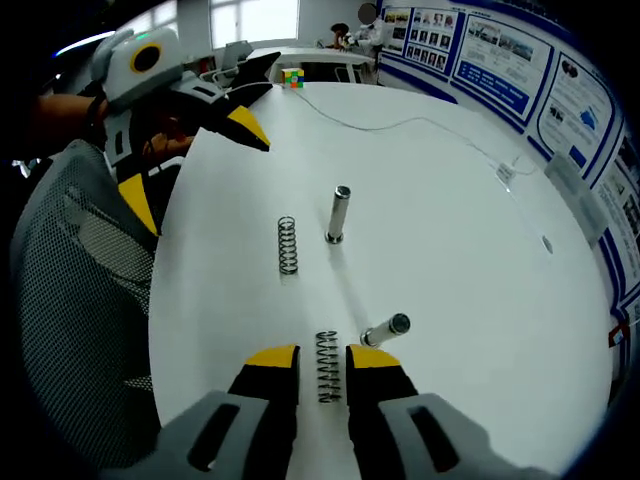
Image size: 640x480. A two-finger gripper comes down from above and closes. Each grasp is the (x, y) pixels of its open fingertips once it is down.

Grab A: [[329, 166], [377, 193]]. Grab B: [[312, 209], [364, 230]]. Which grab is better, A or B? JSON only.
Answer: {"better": "B", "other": "misses"}

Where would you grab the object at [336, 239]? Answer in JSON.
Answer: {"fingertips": [[303, 220], [369, 216]]}

